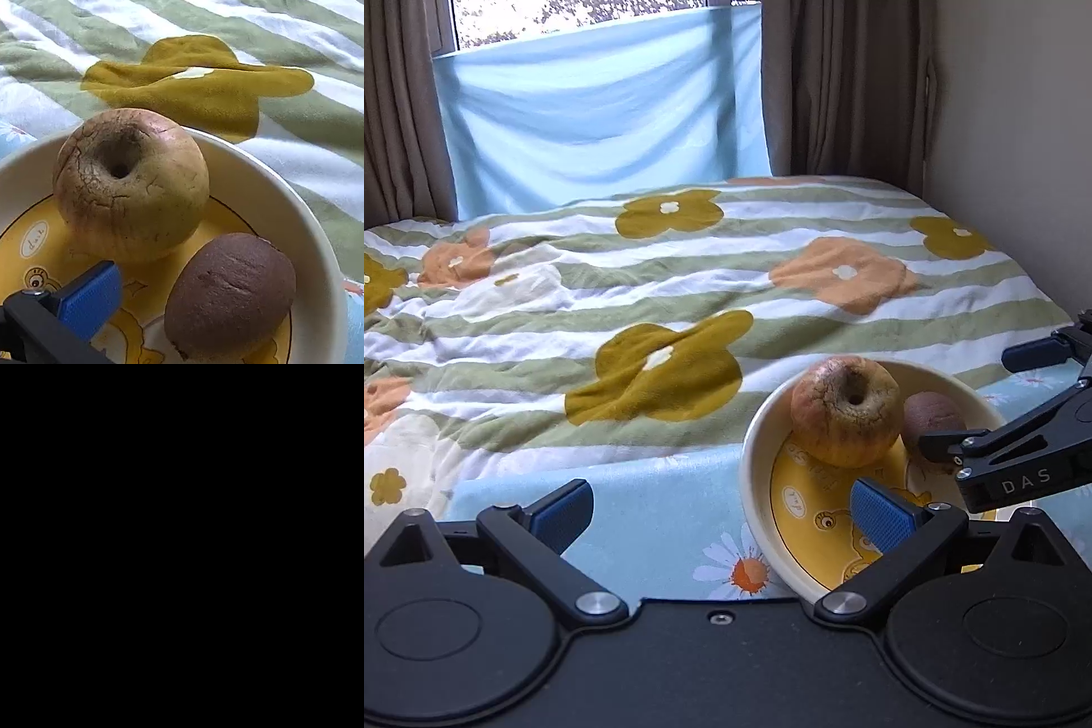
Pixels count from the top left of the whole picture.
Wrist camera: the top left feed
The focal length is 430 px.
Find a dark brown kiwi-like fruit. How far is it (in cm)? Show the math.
Pixel: (230, 297)
Endpoints: (182, 268), (274, 334)
Apparent size = sqrt((274 - 182)**2 + (334 - 268)**2) = 113 px
Physical size ~ 4.9 cm
Distance from the camera = focal length * physical size / apparent size = 430 * 4.9 / 113 = 18.6 cm
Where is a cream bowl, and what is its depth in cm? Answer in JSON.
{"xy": [316, 248], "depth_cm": 19.5}
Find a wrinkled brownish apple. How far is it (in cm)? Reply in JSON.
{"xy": [132, 185], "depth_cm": 17.1}
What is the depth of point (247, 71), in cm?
56.8
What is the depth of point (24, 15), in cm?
66.4
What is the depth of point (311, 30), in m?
0.680
